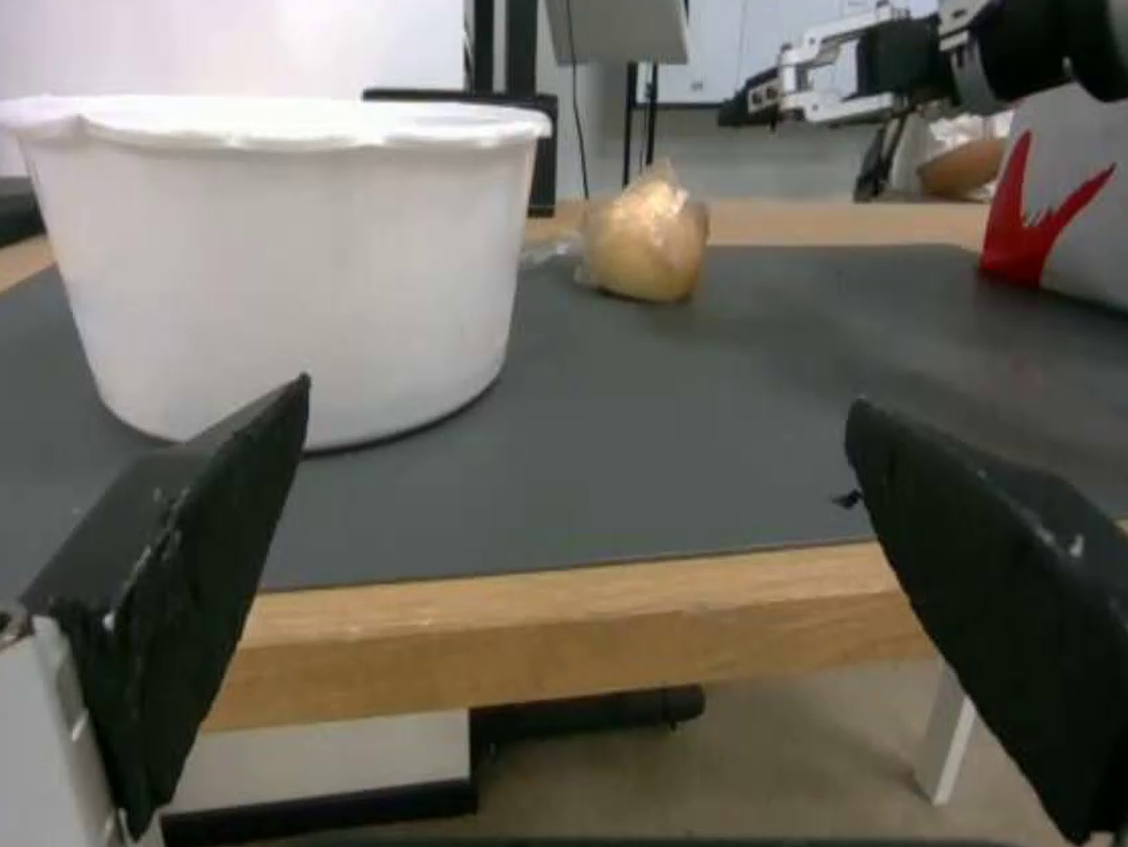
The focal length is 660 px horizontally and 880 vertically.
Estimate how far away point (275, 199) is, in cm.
20.8
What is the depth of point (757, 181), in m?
2.98
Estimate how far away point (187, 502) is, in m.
0.09
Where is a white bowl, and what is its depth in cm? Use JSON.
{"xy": [244, 243], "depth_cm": 21.3}
